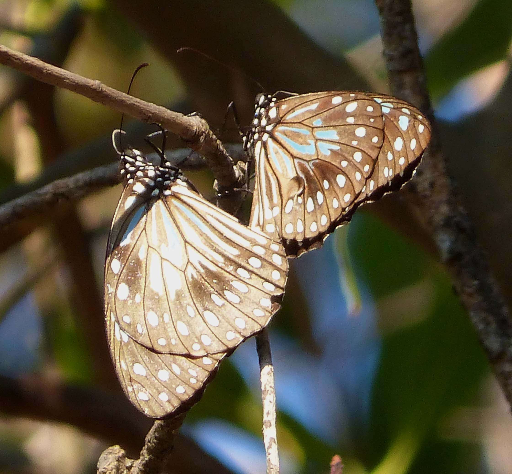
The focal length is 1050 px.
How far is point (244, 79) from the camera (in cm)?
27.1
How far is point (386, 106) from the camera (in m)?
0.22
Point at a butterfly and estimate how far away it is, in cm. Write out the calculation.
Pixel: (180, 286)
Edges: (178, 169), (182, 409)
Size in the image = sqrt((182 - 178)^2 + (409 - 169)^2) = 240 px
Actual size: about 4.8 cm
Depth = focal length * actual size / size in the image = 1050 * 4.8 / 240 = 21.0 cm
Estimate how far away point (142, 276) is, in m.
0.22
